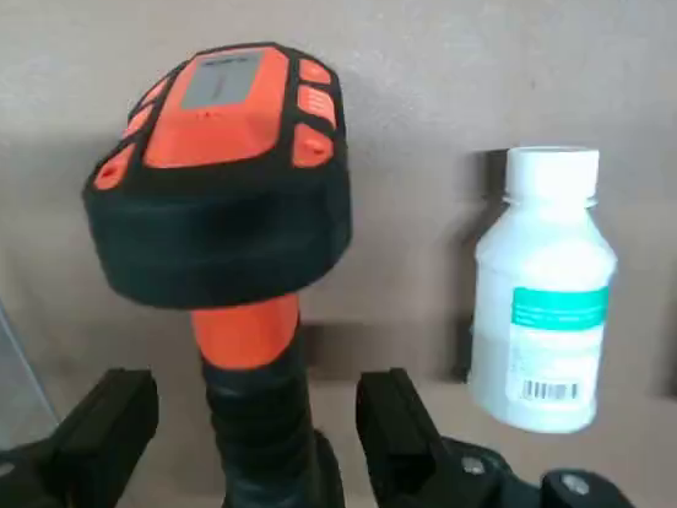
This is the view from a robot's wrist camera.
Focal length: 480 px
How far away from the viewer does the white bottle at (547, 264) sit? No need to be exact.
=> 16cm
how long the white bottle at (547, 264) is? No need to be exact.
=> 10cm
